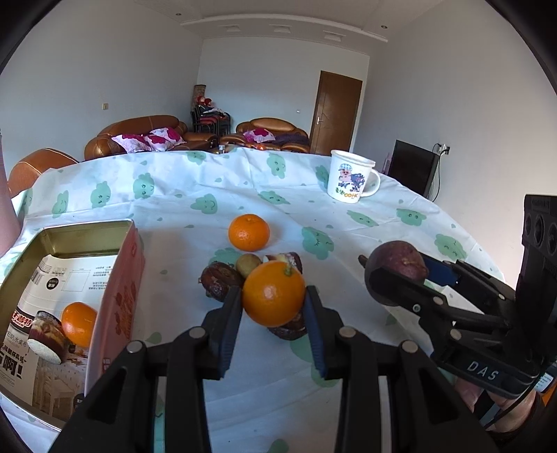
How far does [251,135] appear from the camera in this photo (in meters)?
3.319

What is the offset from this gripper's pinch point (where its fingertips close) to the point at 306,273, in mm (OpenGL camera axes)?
(37, -2, -96)

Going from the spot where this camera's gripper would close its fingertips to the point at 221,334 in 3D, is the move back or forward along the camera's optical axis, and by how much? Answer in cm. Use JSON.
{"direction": "back", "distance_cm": 5.3}

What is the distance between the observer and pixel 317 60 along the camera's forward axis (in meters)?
3.115

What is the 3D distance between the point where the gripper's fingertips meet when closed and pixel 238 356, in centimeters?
5.7

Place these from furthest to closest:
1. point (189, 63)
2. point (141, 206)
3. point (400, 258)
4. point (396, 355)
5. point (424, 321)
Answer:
point (189, 63), point (141, 206), point (400, 258), point (424, 321), point (396, 355)

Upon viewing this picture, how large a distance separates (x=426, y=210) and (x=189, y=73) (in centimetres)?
480.5

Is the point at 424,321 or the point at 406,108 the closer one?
the point at 424,321

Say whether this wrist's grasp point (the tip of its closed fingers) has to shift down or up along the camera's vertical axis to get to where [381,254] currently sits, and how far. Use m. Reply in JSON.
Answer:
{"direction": "up", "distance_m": 0.023}

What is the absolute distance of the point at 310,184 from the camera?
18.79 inches

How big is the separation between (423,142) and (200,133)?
3309 mm

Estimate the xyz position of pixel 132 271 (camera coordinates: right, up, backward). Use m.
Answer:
(-0.124, -0.029, -0.159)

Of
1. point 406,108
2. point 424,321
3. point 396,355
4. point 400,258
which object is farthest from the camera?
point 406,108

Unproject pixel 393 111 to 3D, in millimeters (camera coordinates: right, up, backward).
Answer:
(1743, 1830, -2306)

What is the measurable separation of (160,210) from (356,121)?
456.9cm

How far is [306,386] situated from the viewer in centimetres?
12.1

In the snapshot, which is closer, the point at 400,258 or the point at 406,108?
the point at 400,258

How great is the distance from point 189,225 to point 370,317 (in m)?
0.247

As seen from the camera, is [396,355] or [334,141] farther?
[334,141]

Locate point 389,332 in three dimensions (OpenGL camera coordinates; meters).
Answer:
(0.109, -0.087, -0.164)

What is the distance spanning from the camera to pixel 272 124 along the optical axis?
141.02 inches

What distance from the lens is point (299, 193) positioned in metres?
0.429

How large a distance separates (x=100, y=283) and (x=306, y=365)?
0.674ft

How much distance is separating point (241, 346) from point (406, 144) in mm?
2155

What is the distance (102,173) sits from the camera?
308mm

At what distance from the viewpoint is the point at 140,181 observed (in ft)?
1.096

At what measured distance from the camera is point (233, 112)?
3.864 metres
